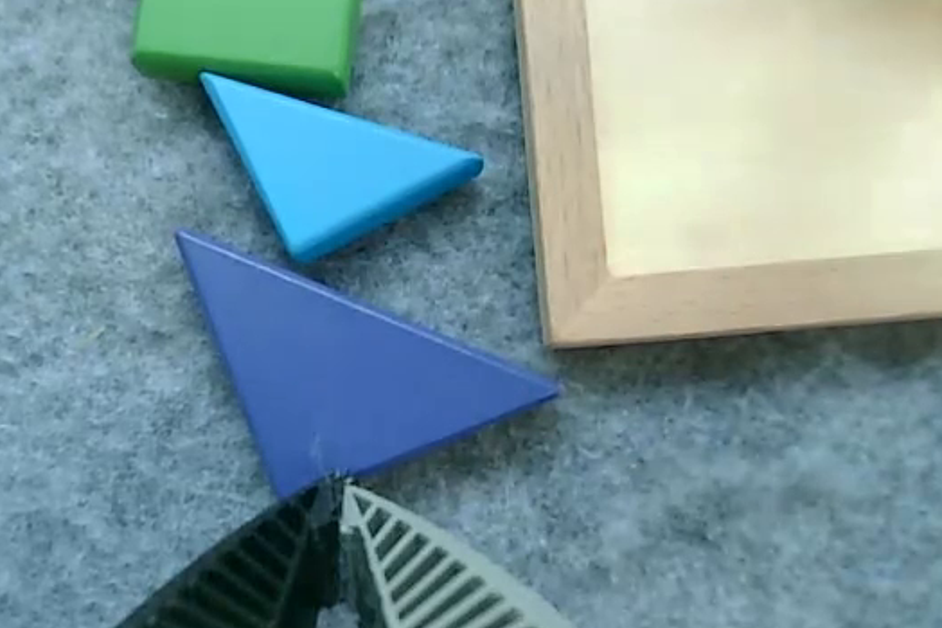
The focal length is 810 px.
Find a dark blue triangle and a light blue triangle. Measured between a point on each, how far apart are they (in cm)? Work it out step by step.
Dark blue triangle: at (338, 371), depth ≈ 12.4 cm
Light blue triangle: at (331, 177), depth ≈ 12.7 cm
Offset in the image plane ≈ 3.0 cm
Depth offset = 12.7 − 12.4 = 0.3 cm
Total distance = √(offset in the image plane² + depth offset²) = √(3.0² + 0.3²) = 3.0 cm
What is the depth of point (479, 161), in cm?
12.8
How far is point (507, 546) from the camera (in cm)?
13.0
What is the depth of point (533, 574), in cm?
12.9
